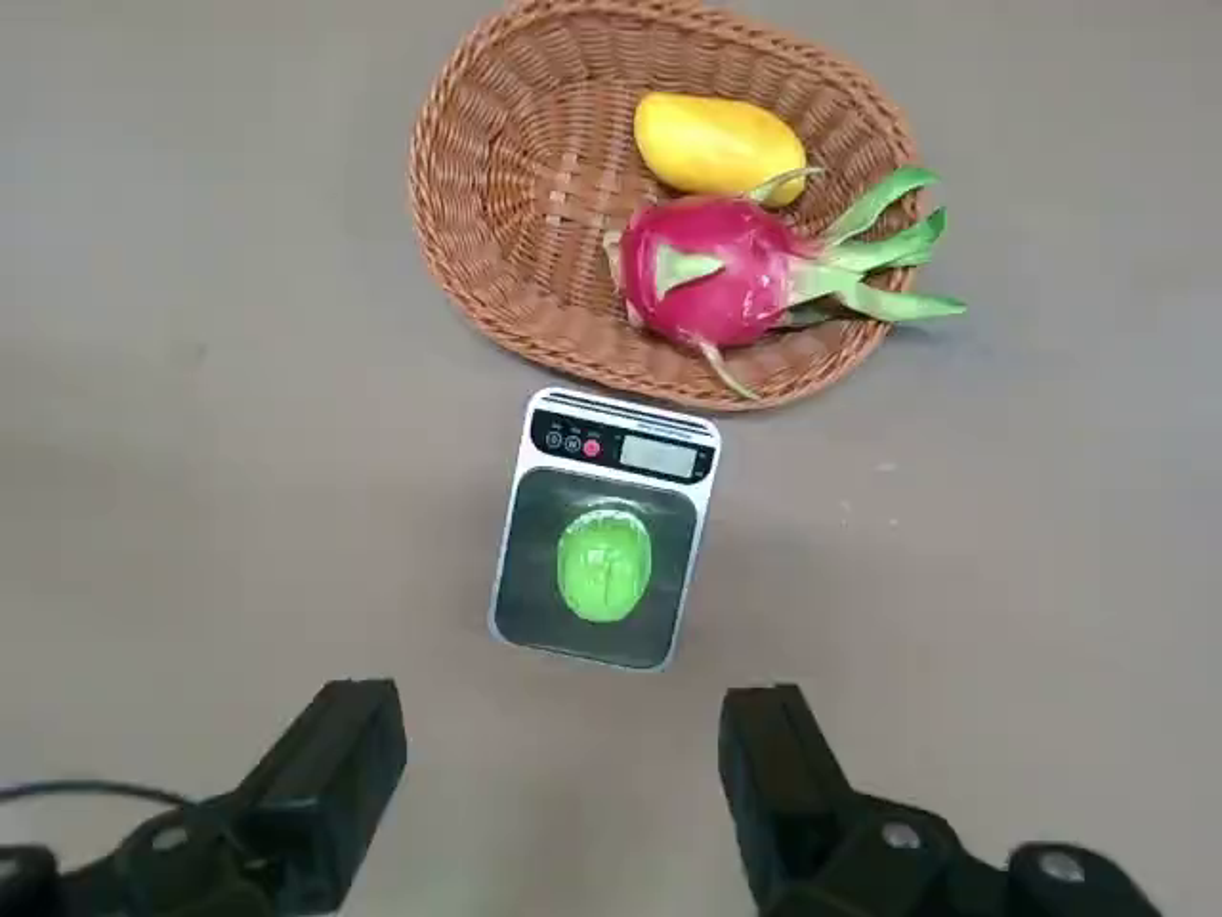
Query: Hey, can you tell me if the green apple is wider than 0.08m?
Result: no
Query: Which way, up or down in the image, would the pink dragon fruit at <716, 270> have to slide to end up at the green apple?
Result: down
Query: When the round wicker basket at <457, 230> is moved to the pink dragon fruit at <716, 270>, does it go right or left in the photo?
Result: right
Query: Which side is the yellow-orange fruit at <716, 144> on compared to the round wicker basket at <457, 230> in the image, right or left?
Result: right
